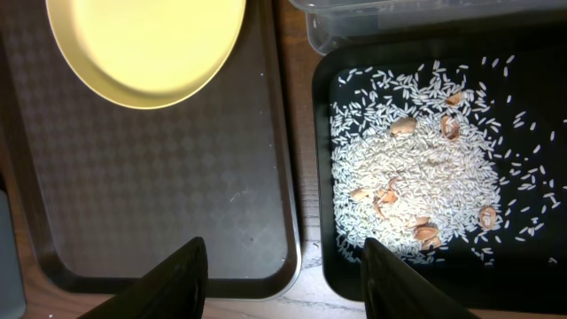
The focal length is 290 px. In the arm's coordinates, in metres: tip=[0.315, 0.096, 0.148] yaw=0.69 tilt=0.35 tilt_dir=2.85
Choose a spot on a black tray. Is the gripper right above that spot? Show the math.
Black tray: at (518, 284)
Going straight down, the gripper lands at: (317, 176)
Offset right in the picture: about 0.160 m
Offset up in the picture: about -0.080 m
Picture right, in the arm's axes = (cos(yaw), sin(yaw)) = (cos(0.69), sin(0.69)) = (0.771, 0.637)
Picture up, in the arm's axes = (-sin(yaw), cos(yaw)) = (-0.637, 0.771)
Move = offset right * picture right + offset up * picture up = 0.160 * (0.771, 0.637) + (-0.080) * (-0.637, 0.771) = (0.174, 0.040) m
Target = tip + move = (0.315, 0.096) + (0.174, 0.040) = (0.489, 0.136) m
Distance to move = sqrt(0.174^2 + 0.040^2) = 0.179 m
Lined up (within 0.02 m)? 0.179 >= 0.02, so no
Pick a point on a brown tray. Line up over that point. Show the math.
Brown tray: at (140, 180)
Going straight down, the gripper lands at: (317, 176)
Offset right in the picture: about -0.175 m
Offset up in the picture: about -0.014 m
Picture right, in the arm's axes = (cos(yaw), sin(yaw)) = (cos(0.69), sin(0.69)) = (0.771, 0.637)
Picture up, in the arm's axes = (-sin(yaw), cos(yaw)) = (-0.637, 0.771)
Move = offset right * picture right + offset up * picture up = -0.175 * (0.771, 0.637) + (-0.014) * (-0.637, 0.771) = (-0.126, -0.122) m
Target = tip + move = (0.315, 0.096) + (-0.126, -0.122) = (0.189, -0.026) m
Distance to move = sqrt((-0.126)^2 + (-0.122)^2) = 0.175 m
Lined up already (within 0.02 m)? 0.175 >= 0.02, so no
